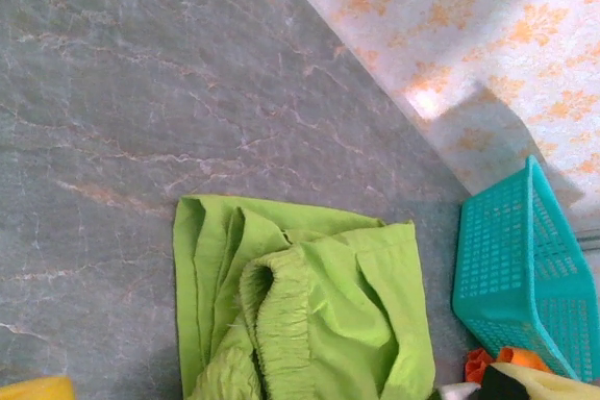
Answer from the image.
does the green cloth at (x=308, y=368) fall within 7.5 centimetres of gripper tips
(A) No
(B) Yes
A
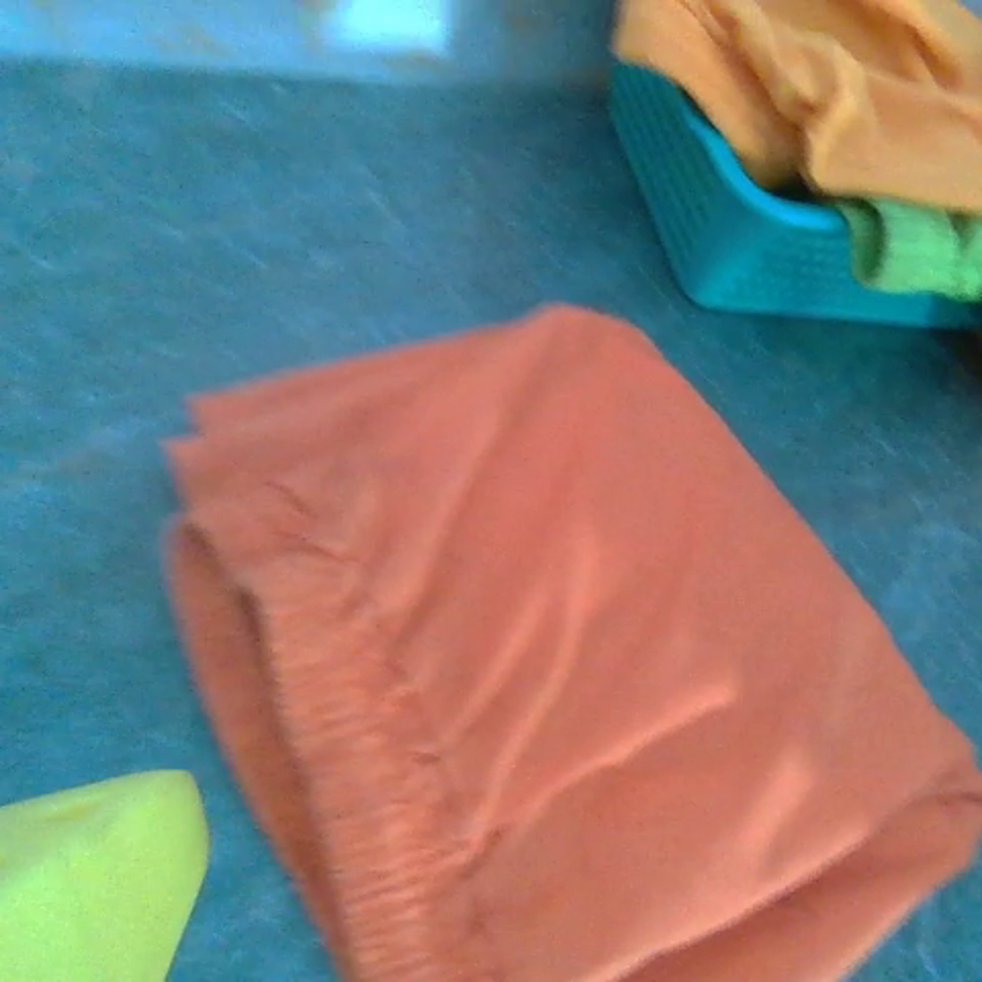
does the orange cloth at (x=563, y=715) fall within 50 centimetres of gripper tips
(A) Yes
(B) No
A
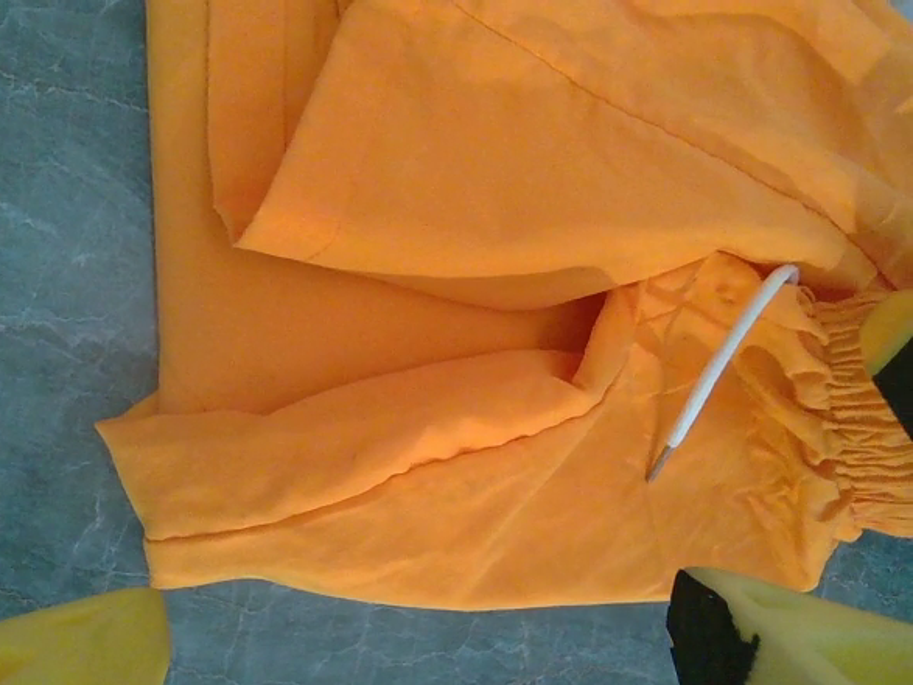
does the cloth at (x=468, y=232) fall within 8 centimetres of gripper tips
(A) Yes
(B) No
B
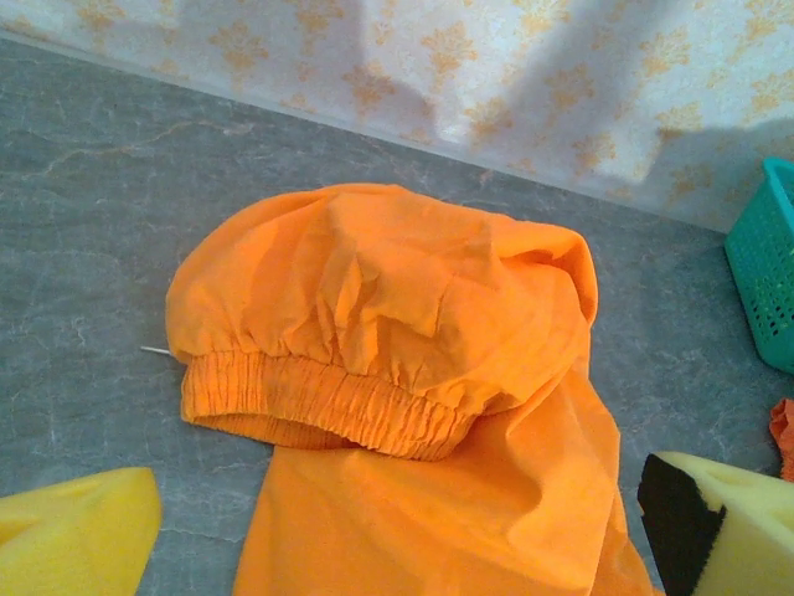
does the cloth at (x=392, y=334) fall within 31 centimetres of gripper tips
(A) No
(B) Yes
B
